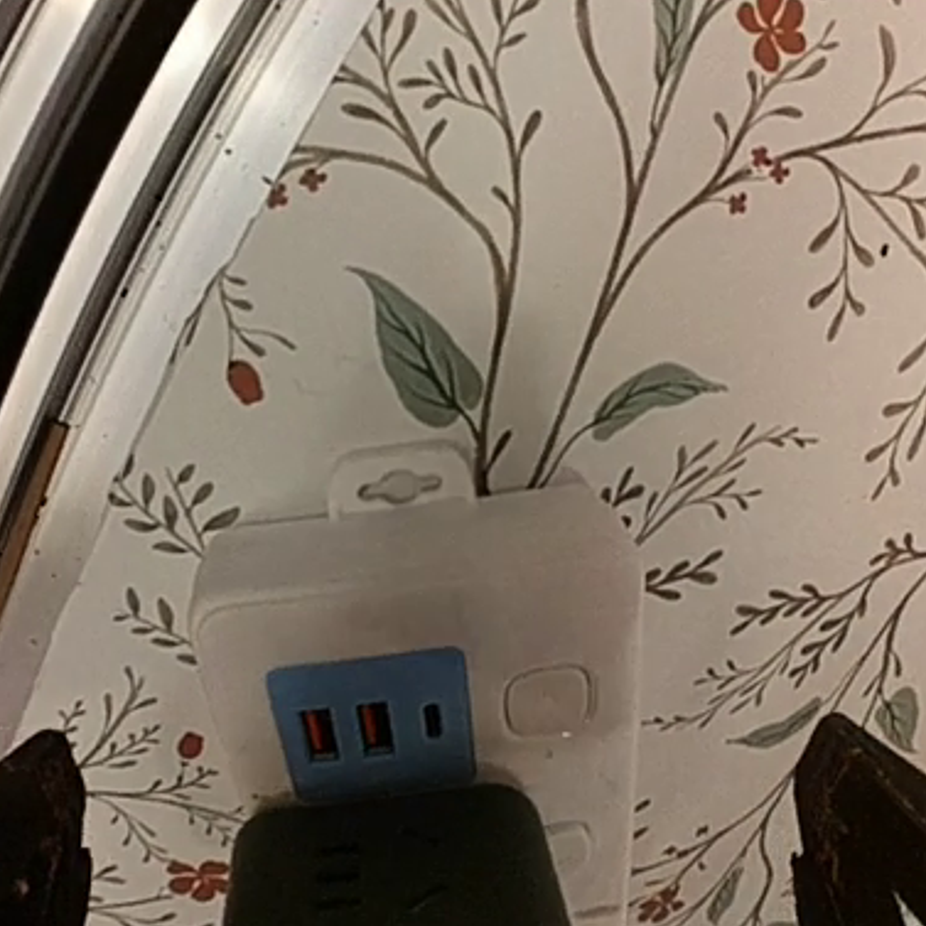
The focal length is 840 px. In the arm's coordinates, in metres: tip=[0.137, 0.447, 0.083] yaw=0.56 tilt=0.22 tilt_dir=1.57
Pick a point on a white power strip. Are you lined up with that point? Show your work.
White power strip: pixel (384, 588)
Spot straight below the gripper: (407, 618)
Offset right in the picture ~ -0.003 m
Offset up in the picture ~ 0.006 m
Picture right, in the arm's axes = (cos(yaw), sin(yaw)) = (cos(0.56), sin(0.56)) = (0.847, 0.531)
Picture up, in the arm's axes = (-sin(yaw), cos(yaw)) = (-0.531, 0.847)
Move = offset right * picture right + offset up * picture up = -0.003 * (0.847, 0.531) + 0.006 * (-0.531, 0.847) = (-0.006, 0.003) m
New position = tip + move = (0.137, 0.447) + (-0.006, 0.003) = (0.131, 0.450) m
Distance to move = sqrt((-0.006)**2 + 0.003**2) = 0.007 m
Lined up (within 0.02 m)? 0.007 < 0.02, so yes
